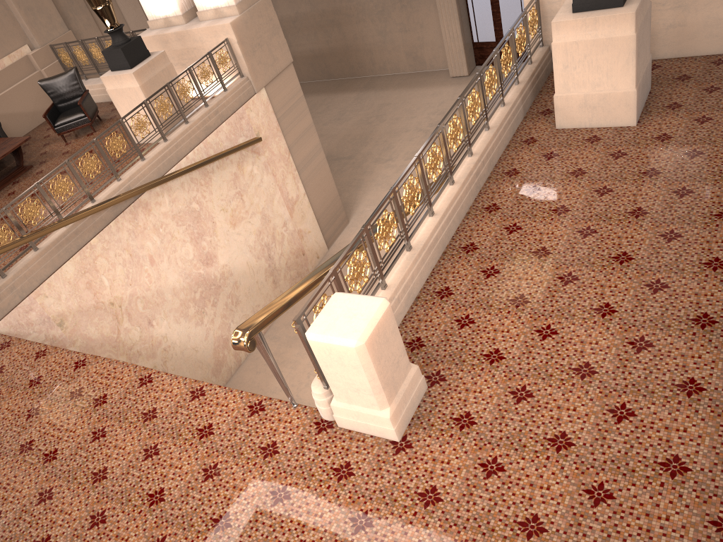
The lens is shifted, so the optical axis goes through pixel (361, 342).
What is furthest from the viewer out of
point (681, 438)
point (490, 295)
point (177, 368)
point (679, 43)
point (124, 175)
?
point (177, 368)

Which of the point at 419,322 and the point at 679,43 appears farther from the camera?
the point at 679,43

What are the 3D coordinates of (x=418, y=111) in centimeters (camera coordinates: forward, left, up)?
(1396, -128, 517)

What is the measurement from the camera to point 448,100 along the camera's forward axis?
1393 cm

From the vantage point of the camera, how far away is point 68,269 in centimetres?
679

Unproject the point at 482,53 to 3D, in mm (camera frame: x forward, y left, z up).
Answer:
(14447, -2812, 6701)

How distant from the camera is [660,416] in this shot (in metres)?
3.37

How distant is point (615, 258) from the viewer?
4353mm

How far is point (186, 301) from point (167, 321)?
0.39 meters

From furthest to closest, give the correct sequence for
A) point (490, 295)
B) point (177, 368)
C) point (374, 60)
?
point (374, 60) > point (177, 368) > point (490, 295)

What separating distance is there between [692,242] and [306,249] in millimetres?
6989

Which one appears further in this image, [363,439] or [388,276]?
[388,276]

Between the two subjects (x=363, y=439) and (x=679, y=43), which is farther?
(x=679, y=43)

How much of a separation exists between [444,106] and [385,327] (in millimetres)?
11636

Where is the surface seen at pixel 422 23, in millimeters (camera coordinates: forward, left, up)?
(14697, -1443, 7534)

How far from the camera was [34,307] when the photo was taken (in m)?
6.52

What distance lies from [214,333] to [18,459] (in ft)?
14.3

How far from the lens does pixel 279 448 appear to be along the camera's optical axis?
398 cm

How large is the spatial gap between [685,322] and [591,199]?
1529mm

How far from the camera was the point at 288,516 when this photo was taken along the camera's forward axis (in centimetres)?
359

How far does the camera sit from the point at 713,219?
14.3ft

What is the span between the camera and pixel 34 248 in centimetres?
655

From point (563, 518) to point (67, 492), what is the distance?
3.22 meters
